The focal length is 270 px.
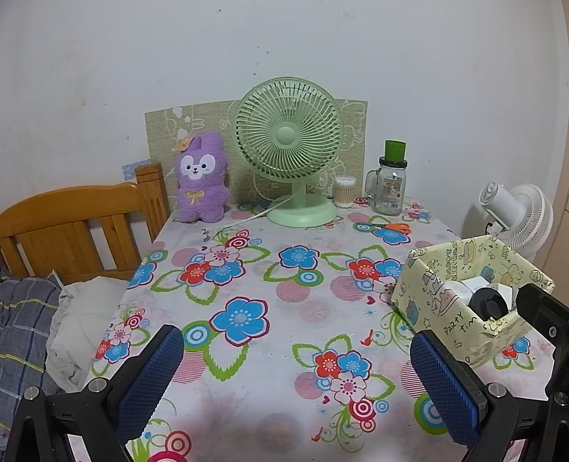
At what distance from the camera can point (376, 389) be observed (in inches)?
10.08

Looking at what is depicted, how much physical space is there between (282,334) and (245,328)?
0.172 feet

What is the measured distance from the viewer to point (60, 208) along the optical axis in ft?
2.123

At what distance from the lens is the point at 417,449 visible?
0.181 meters

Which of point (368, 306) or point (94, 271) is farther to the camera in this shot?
point (94, 271)

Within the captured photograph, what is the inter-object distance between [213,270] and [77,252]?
0.616 meters

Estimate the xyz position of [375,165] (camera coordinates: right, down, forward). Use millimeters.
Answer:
(260, -192, 750)

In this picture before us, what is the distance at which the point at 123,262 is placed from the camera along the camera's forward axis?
0.765 metres

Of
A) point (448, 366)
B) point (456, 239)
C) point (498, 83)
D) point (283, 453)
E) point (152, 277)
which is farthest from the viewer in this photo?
point (498, 83)

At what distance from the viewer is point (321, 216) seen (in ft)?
2.077

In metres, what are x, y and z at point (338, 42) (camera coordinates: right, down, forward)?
(0.133, -0.495, 0.584)

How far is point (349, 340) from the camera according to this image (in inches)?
12.76

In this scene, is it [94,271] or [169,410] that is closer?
[169,410]

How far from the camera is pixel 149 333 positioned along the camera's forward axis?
340mm

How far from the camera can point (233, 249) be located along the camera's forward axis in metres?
0.540

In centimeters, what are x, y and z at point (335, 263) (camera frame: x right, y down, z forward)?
(9.0, 5.8, 48.2)

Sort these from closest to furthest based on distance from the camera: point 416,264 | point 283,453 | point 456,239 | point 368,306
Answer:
point 283,453, point 416,264, point 368,306, point 456,239

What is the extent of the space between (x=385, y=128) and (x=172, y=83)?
587mm

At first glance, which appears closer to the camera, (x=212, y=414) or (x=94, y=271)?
(x=212, y=414)

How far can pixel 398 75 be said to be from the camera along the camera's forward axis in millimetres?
630

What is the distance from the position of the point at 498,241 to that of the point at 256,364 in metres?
0.413

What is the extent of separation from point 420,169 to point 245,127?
0.559 metres

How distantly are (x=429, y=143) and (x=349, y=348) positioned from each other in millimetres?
693
